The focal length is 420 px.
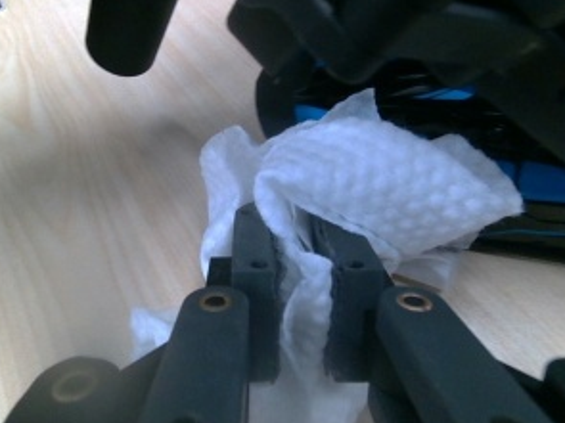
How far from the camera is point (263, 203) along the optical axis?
0.08 m

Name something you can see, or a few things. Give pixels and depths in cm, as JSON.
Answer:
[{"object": "crumpled white wipe", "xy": [384, 182], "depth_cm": 8.2}]

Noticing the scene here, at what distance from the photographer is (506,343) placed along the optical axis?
9.7cm

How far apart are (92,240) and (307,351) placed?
3.61 inches

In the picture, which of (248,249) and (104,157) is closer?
(248,249)

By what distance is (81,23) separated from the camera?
22.0 centimetres

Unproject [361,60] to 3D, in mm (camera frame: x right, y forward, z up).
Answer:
(10, 53, 19)

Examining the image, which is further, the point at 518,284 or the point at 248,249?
the point at 518,284

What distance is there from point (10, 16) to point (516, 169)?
0.29 m

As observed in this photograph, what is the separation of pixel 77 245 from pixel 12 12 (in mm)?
202

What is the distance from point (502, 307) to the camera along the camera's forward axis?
0.10 m

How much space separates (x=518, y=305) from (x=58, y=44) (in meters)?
0.24

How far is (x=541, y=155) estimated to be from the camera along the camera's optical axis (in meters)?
0.09

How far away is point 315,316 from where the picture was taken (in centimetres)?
7.6

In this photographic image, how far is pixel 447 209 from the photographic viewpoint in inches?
3.24

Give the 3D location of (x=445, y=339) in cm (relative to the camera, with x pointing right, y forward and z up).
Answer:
(2.2, 5.8, -1.7)

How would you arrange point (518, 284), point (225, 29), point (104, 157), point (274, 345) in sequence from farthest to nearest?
point (225, 29), point (104, 157), point (518, 284), point (274, 345)

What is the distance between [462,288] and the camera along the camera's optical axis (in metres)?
0.10
